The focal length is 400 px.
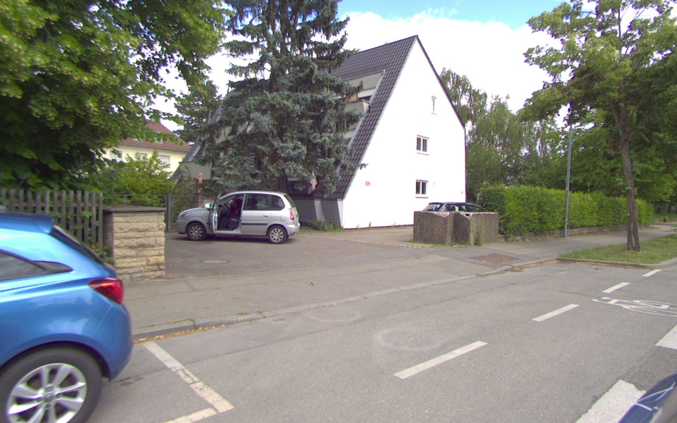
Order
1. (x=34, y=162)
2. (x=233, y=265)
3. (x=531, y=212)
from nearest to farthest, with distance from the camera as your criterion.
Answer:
(x=34, y=162)
(x=233, y=265)
(x=531, y=212)

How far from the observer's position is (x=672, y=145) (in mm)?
20255

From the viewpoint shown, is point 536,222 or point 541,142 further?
point 541,142

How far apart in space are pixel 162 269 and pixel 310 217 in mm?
13519

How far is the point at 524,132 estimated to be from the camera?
35.2 metres

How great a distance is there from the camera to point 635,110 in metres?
13.7

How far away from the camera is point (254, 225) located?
12487mm

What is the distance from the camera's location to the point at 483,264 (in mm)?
10378

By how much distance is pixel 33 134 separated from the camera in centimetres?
654

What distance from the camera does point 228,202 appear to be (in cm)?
1405

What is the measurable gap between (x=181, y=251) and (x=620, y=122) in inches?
590

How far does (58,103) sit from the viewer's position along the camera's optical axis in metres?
5.56

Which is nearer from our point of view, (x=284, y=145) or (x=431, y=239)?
(x=431, y=239)

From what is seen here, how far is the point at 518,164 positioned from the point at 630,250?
24.5m

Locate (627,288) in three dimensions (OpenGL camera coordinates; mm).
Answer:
(5488, -1418, -7719)

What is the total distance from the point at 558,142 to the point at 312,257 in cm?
3172

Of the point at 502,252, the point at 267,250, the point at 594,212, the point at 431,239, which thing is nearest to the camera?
the point at 267,250

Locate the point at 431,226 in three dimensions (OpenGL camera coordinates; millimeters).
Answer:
(3224, -515, -13897)

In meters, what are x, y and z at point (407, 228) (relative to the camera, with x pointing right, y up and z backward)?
(3.70, -0.88, -21.66)

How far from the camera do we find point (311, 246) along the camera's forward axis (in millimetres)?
11945

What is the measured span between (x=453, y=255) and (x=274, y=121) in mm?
8200

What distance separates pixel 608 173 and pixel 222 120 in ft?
98.5

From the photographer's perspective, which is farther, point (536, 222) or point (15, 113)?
point (536, 222)
